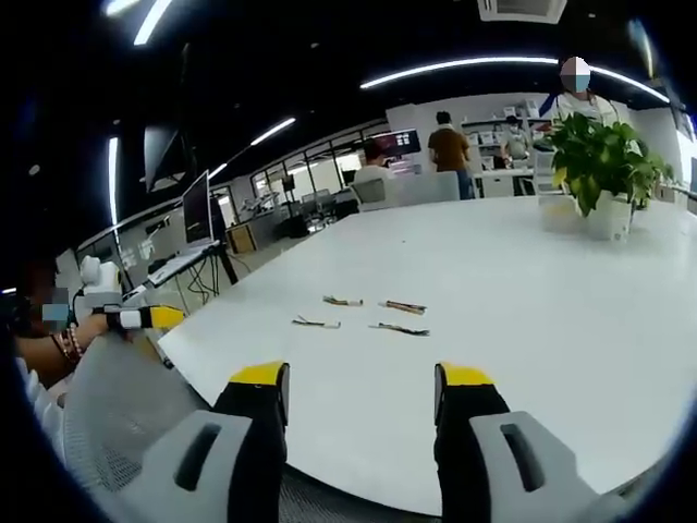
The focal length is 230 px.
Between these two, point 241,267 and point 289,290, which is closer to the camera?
point 289,290

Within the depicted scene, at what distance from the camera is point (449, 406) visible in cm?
6.7

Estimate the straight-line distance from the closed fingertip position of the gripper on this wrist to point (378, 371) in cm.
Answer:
13.9

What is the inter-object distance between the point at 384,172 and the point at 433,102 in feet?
13.417

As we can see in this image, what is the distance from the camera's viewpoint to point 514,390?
16.1 centimetres

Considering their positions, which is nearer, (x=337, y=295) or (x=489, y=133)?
(x=337, y=295)

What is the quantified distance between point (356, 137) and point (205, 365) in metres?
6.276

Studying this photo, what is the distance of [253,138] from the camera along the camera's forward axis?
4.392m

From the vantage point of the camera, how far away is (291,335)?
35.9 centimetres

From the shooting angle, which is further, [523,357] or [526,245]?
[526,245]

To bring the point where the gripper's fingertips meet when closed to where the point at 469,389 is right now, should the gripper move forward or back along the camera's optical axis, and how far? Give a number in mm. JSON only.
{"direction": "back", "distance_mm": 54}

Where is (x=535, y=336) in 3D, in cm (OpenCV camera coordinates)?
(21.8, 8.7, 20.9)

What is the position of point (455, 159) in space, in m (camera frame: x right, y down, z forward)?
(1.080, -1.151, 2.157)

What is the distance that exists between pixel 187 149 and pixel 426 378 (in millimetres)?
1034

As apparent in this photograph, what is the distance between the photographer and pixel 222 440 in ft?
0.146

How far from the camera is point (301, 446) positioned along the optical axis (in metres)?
0.169

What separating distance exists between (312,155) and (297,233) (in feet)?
7.736

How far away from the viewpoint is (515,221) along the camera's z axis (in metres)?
0.586

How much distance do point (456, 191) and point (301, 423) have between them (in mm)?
1200

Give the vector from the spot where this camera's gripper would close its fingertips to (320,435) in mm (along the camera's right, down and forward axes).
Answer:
(-47, 112, 52)

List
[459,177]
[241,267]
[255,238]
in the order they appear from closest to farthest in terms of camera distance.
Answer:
[459,177] → [241,267] → [255,238]

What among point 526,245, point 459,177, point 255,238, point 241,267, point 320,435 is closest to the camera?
point 320,435

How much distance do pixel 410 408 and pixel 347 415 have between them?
6.3cm

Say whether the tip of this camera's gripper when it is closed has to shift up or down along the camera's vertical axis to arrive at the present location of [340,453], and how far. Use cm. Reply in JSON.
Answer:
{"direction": "down", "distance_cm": 11.5}

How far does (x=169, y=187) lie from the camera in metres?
4.175

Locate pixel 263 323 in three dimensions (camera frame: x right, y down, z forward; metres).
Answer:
(-0.182, 0.113, 0.414)

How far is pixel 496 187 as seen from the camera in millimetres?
2411
